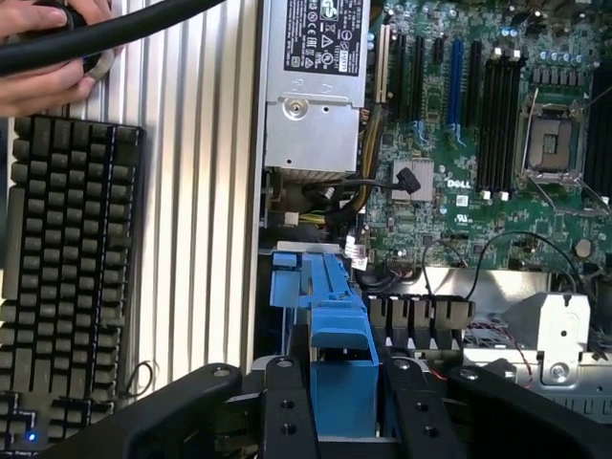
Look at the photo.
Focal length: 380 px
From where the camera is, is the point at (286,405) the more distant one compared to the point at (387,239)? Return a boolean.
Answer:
false
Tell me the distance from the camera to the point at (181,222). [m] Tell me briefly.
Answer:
Roughly 0.420 m from the viewpoint.
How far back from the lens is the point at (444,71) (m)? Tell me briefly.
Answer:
Somewhere near 0.404 m.
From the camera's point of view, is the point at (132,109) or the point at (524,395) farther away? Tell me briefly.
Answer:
The point at (132,109), I'd say.
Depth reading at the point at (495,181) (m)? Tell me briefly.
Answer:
Maybe 0.412 m.
